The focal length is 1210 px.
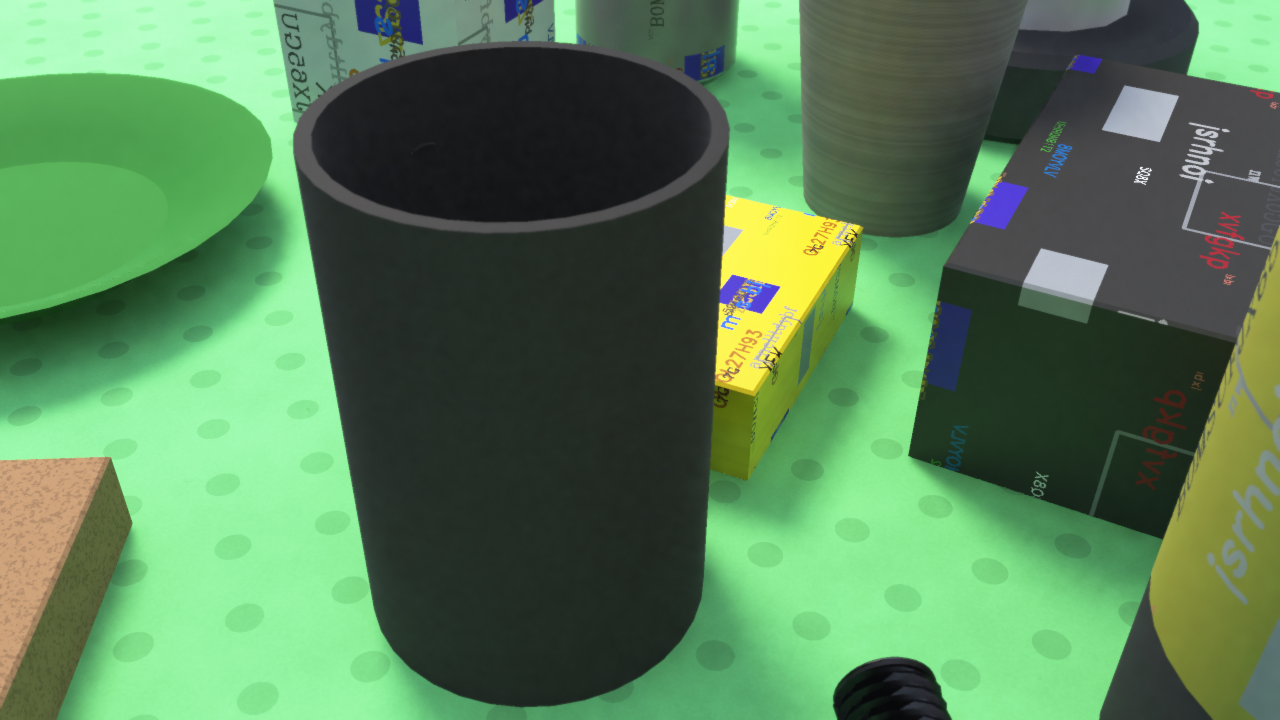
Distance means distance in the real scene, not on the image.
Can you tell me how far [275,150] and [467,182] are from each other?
21.6cm

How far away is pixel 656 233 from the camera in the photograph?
0.617 ft

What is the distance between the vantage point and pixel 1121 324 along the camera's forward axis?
25.8 cm

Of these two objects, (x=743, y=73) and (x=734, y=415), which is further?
(x=743, y=73)

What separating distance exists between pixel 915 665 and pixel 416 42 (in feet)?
0.915

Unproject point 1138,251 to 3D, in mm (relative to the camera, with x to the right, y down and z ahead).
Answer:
(113, -25, 275)

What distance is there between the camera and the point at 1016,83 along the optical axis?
1.410ft

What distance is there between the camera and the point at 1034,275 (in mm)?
266

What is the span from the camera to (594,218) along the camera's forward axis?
0.181 metres

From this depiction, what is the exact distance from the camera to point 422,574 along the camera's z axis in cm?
22.7

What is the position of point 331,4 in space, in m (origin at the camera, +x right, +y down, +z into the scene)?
(-0.106, -0.122, 0.416)

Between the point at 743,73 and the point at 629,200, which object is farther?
the point at 743,73

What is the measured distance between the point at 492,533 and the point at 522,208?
0.075 meters

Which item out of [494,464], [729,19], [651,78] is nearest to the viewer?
[494,464]

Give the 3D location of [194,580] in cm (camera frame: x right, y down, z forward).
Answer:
(-9.9, 4.9, 26.9)

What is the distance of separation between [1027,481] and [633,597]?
0.112m

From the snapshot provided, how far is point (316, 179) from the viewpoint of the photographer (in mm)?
190

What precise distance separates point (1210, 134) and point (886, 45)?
0.296ft

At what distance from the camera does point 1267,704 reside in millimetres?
182

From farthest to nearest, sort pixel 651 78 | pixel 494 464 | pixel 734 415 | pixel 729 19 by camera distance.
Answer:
1. pixel 729 19
2. pixel 734 415
3. pixel 651 78
4. pixel 494 464

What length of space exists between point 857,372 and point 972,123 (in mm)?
94

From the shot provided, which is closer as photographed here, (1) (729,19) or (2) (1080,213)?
(2) (1080,213)

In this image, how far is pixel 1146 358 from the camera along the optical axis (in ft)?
0.850
